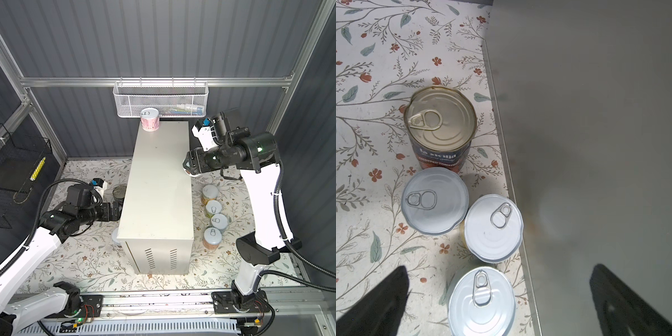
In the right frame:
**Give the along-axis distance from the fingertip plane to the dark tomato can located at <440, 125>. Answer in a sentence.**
Counting only the direction the gripper points, the dark tomato can located at <440, 125> is ahead of the jaw tips by 0.136 meters.

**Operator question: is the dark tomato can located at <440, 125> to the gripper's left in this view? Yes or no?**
yes

